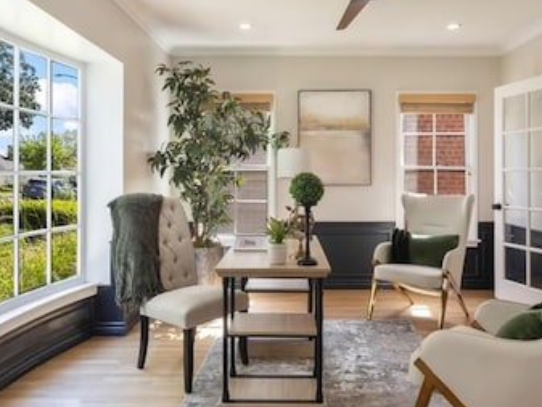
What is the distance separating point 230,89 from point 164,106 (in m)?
0.69

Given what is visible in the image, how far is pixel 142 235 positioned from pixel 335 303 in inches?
81.0

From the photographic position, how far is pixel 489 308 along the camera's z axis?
7.23ft

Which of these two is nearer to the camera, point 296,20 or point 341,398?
point 341,398

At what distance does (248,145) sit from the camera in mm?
4191

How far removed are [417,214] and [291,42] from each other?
6.66 feet

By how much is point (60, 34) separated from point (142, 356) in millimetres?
1997

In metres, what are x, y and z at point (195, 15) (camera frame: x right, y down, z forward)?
(-0.60, -1.52, 3.71)

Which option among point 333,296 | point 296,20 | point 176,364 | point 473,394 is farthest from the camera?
point 333,296

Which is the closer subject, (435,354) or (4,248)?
(435,354)

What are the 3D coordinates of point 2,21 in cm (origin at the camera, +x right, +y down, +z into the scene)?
(-147, -101, 261)

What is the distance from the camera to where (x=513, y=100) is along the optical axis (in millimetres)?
4067

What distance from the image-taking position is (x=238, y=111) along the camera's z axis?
4257 millimetres

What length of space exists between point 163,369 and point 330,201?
2.48m

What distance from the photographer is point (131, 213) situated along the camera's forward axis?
3014 mm

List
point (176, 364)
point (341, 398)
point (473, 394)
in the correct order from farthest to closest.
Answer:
point (176, 364) > point (341, 398) > point (473, 394)

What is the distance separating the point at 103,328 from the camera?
3.53m

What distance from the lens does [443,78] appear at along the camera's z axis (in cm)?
469

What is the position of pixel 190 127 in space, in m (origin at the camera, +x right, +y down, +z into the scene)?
(-0.70, -0.68, 4.17)

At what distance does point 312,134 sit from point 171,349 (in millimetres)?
2518

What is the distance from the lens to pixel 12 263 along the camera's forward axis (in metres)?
2.93

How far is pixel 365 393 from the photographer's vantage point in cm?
256
